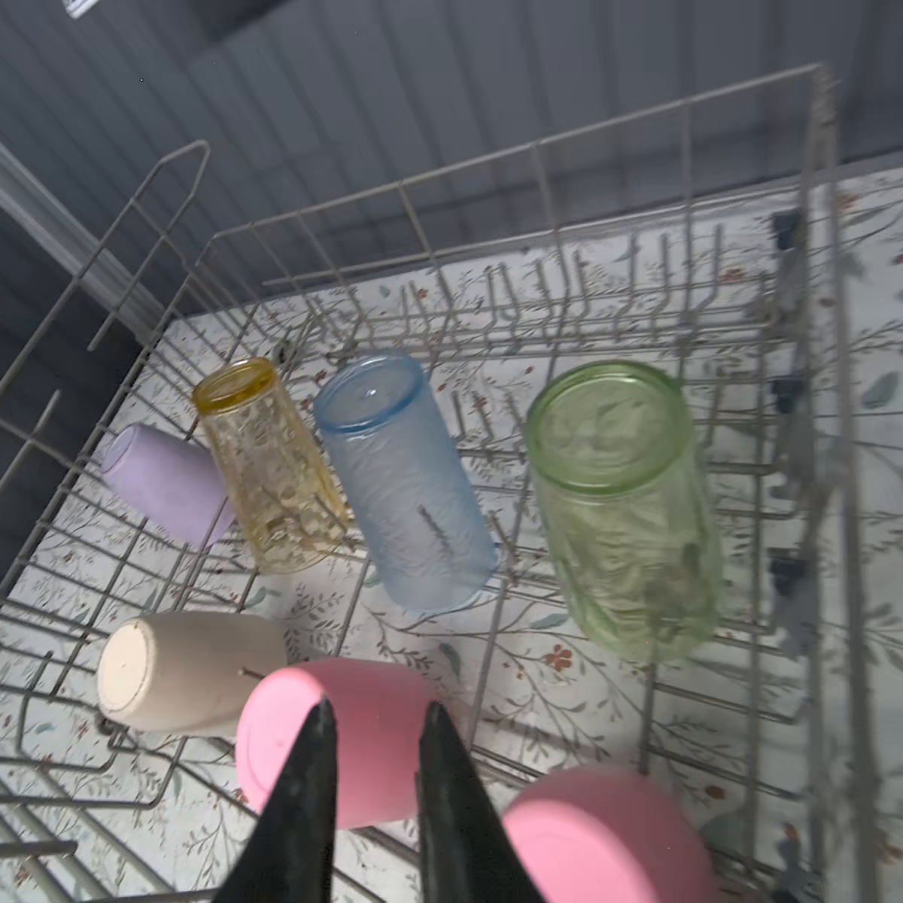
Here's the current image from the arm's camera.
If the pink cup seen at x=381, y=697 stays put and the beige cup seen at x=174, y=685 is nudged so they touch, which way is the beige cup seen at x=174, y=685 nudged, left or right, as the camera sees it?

right

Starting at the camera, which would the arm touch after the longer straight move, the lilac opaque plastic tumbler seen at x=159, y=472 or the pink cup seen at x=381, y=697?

the lilac opaque plastic tumbler

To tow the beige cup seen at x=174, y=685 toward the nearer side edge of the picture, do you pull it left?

yes

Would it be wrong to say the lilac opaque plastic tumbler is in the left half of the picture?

no

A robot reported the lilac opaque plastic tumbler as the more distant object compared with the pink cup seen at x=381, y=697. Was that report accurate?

yes

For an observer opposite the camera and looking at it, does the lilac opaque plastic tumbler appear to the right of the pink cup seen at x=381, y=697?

yes

